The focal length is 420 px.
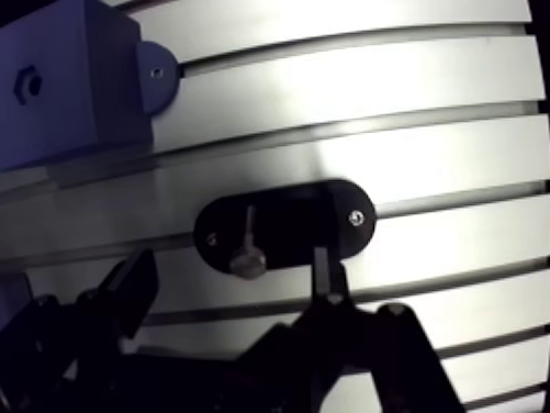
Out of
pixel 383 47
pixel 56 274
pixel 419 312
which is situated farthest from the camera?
pixel 56 274

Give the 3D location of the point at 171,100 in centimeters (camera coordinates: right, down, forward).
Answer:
(-6.1, -6.2, 23.9)

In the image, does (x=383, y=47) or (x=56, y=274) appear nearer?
(x=383, y=47)

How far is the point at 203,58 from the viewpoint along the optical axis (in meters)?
0.234

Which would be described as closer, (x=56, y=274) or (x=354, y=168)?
(x=354, y=168)

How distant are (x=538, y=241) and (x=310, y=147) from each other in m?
0.155

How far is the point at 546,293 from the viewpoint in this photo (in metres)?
0.231

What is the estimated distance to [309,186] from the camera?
234 millimetres

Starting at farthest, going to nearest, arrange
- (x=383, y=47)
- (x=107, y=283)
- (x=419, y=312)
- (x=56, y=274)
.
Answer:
(x=56, y=274) > (x=419, y=312) > (x=383, y=47) > (x=107, y=283)

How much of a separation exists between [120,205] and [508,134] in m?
0.242

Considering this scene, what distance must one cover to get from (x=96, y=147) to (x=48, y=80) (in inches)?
1.69

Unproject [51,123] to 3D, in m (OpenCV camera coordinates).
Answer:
(-0.107, -0.039, 0.177)

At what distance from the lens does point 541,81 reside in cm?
21.0

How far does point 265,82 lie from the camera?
0.231 m

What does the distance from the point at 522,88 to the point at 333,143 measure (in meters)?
0.121

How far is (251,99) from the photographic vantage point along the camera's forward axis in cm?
23.3

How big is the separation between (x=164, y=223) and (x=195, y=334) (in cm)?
7.5

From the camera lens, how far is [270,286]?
0.251m

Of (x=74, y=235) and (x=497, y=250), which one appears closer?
(x=497, y=250)

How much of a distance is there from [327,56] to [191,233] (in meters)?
0.133

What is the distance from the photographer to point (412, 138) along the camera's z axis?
22.8cm

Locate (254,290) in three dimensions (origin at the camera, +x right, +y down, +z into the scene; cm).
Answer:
(-1.3, 5.1, 25.2)

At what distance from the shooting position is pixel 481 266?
23.3cm
